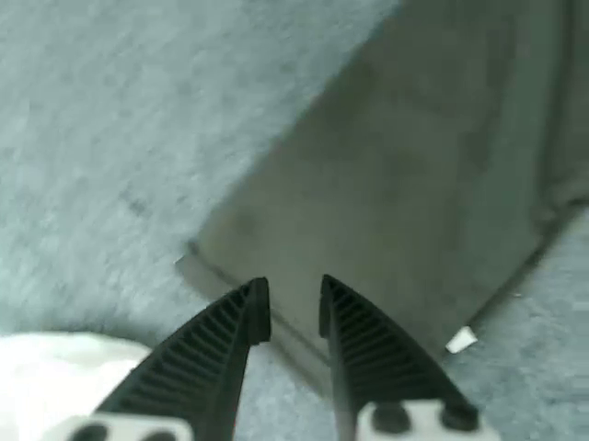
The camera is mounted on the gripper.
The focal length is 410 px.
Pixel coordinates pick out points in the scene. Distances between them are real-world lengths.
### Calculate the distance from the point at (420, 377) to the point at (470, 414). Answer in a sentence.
A straight line from the point at (420, 377) to the point at (470, 414) would be 1.3 cm long.

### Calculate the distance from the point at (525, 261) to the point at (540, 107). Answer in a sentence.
A straight line from the point at (525, 261) to the point at (540, 107) would be 8.5 cm long.

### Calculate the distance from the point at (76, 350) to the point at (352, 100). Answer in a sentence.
A straight line from the point at (76, 350) to the point at (352, 100) would be 22.3 cm long.

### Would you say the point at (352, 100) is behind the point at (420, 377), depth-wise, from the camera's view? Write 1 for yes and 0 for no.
1

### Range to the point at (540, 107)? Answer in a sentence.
The camera is separated from the point at (540, 107) by 22.5 cm.

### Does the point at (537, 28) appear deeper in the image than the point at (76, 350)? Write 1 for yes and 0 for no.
0

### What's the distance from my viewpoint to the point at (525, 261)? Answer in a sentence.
The point at (525, 261) sits 23.5 cm from the camera.

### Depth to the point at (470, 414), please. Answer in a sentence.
As far as I can tell, the point at (470, 414) is 7.6 cm from the camera.

